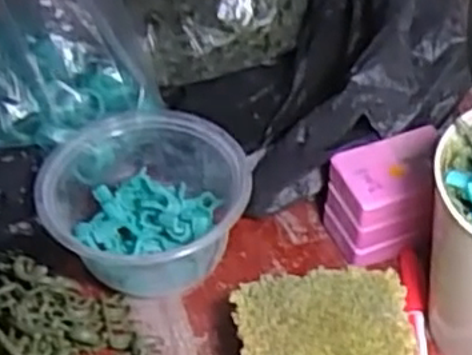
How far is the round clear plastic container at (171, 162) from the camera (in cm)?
47.2
